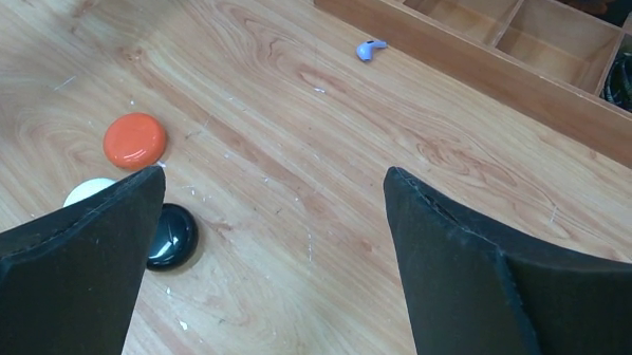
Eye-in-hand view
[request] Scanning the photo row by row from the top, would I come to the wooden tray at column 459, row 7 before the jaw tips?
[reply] Yes.
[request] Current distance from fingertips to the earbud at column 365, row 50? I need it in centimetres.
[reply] 26.3
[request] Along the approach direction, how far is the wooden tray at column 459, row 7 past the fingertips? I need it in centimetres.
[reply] 28.1
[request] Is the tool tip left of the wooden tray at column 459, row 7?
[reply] Yes.
